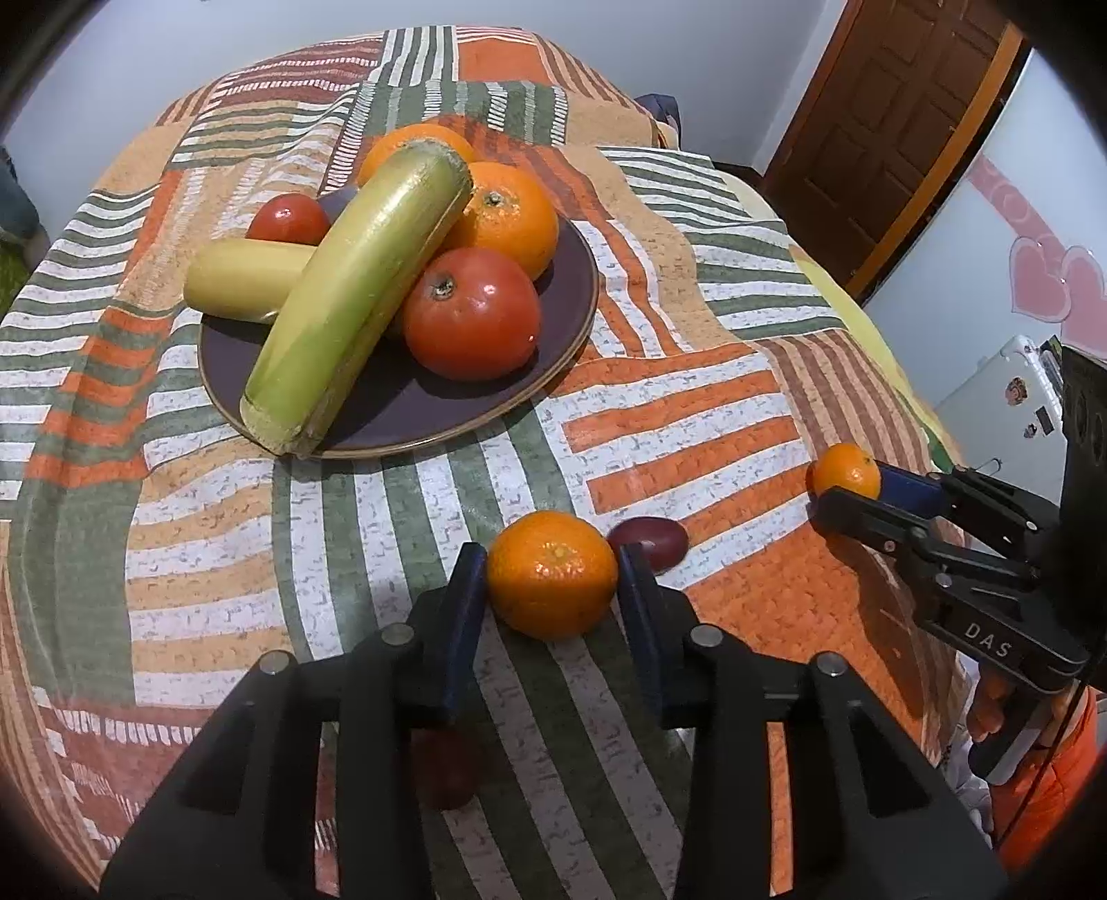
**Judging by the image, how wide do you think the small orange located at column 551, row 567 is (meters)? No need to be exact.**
0.03 m.

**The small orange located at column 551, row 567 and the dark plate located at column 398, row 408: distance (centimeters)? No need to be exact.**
9 cm.

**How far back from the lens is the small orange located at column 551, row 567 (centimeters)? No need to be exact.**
10 cm.

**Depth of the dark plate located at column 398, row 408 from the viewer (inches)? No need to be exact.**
6 in.

